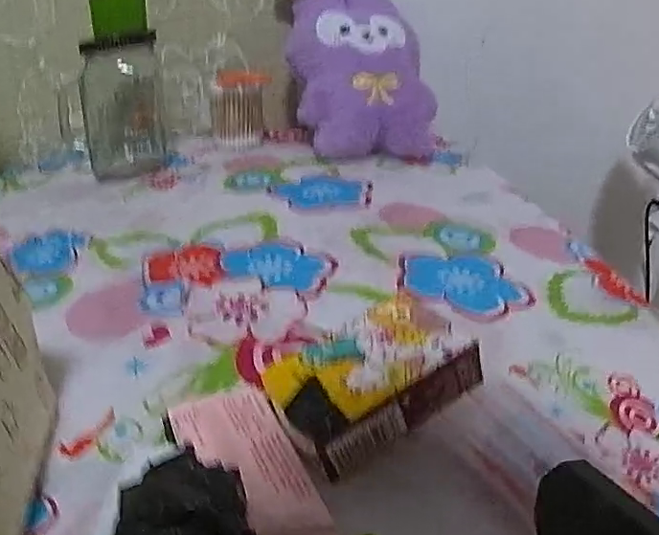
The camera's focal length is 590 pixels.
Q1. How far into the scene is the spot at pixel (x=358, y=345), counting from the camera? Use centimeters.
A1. 22.5 centimeters

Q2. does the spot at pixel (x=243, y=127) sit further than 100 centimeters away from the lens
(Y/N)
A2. N

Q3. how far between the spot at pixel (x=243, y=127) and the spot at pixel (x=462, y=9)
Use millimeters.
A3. 312 millimeters

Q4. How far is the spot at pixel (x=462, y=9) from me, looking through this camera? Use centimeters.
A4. 67.2 centimeters

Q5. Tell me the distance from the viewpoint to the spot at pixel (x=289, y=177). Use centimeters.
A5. 52.1 centimeters

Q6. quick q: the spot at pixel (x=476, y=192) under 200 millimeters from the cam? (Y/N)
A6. N

